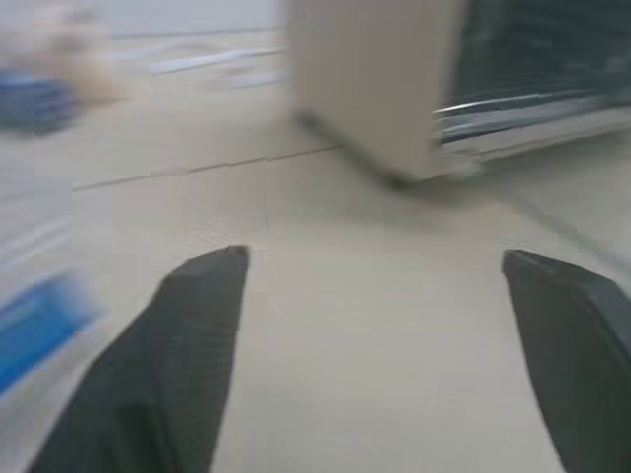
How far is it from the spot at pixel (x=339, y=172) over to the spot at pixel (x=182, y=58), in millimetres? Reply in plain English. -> The Euclidean distance from the spot at pixel (x=339, y=172) to the spot at pixel (x=182, y=58) measures 290 millimetres.
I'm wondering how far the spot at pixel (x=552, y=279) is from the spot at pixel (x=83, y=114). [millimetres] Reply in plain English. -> The spot at pixel (x=552, y=279) lies at a distance from the spot at pixel (x=83, y=114) of about 388 millimetres.
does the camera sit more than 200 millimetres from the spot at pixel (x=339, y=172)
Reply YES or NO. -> YES
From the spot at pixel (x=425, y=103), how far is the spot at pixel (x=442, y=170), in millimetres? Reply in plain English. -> The spot at pixel (x=442, y=170) lies at a distance from the spot at pixel (x=425, y=103) of about 44 millimetres.
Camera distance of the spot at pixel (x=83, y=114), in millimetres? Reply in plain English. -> The photo places the spot at pixel (x=83, y=114) at a depth of 381 millimetres.
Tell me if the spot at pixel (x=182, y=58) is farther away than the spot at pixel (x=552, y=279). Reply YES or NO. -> YES
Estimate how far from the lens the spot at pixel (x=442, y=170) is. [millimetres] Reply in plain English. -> The camera's distance to the spot at pixel (x=442, y=170) comes out to 274 millimetres.
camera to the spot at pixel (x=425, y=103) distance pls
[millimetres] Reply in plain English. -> The spot at pixel (x=425, y=103) is at a depth of 249 millimetres.
